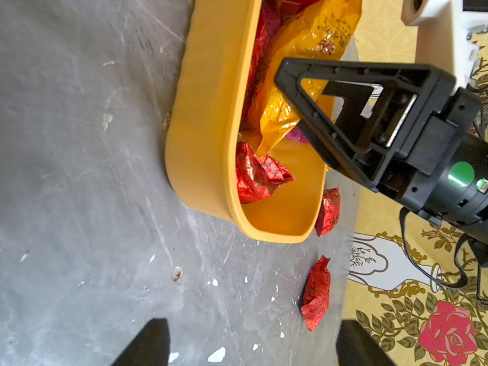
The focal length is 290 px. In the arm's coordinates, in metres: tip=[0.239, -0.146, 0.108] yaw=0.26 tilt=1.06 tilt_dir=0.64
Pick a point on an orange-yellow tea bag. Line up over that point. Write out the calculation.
Orange-yellow tea bag: pixel (307, 36)
Spot straight below the gripper: (75, 263)
Gap right in the picture ≈ 0.100 m
Gap up in the picture ≈ 0.117 m
Picture right, in the arm's axes = (cos(yaw), sin(yaw)) = (cos(0.26), sin(0.26)) = (0.966, 0.257)
Picture up, in the arm's axes = (-sin(yaw), cos(yaw)) = (-0.257, 0.966)
Move = gap right * picture right + gap up * picture up = 0.100 * (0.966, 0.257) + 0.117 * (-0.257, 0.966) = (0.067, 0.139) m
New position = tip + move = (0.239, -0.146) + (0.067, 0.139) = (0.306, -0.007) m
Distance to move = sqrt(0.067^2 + 0.139^2) = 0.154 m
Lined up to begin with (within 0.02 m)? 0.154 >= 0.02, so no
